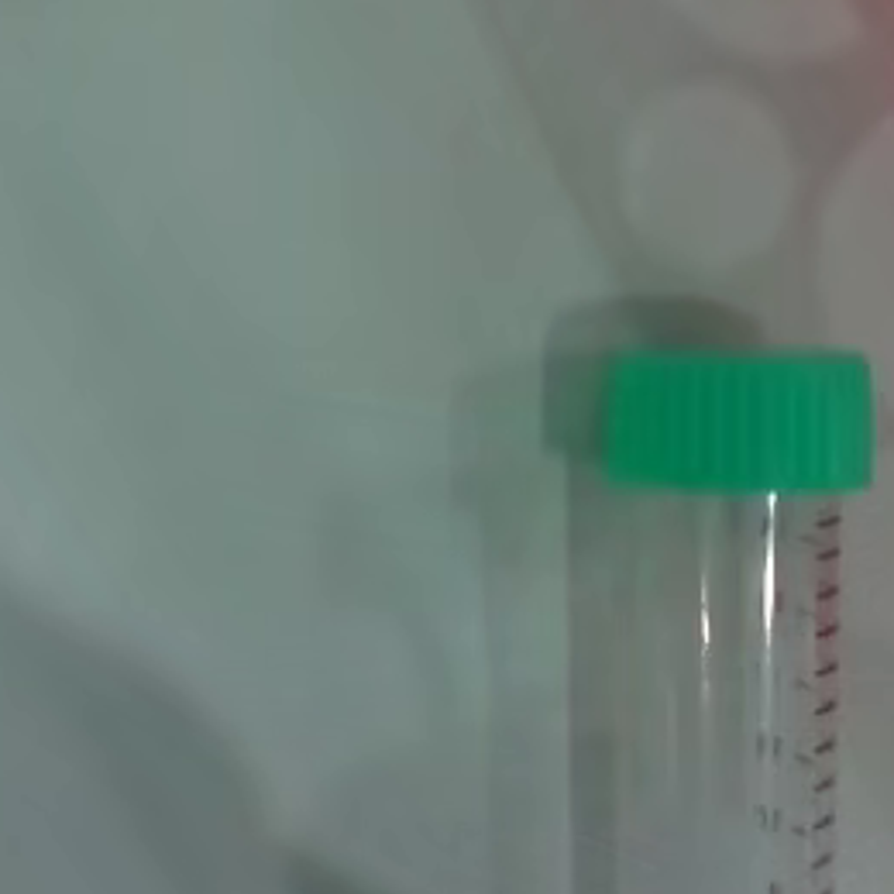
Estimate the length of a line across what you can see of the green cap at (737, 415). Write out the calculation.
Physical size ≈ 1.1 cm
Edges: (737, 355), (737, 493)
Apparent size = 493 − 355 = 138 px
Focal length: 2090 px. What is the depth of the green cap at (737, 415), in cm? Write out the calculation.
Depth = focal length × physical size / apparent size = 2090 × 1.1 / 138 = 16.7 cm
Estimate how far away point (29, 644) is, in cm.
16.5
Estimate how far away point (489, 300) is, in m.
0.177
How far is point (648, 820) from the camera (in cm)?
18.1
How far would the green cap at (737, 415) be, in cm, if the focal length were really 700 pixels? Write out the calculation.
Depth = focal length × physical size / apparent size = 700 × 1.1 / 138 = 5.6 cm
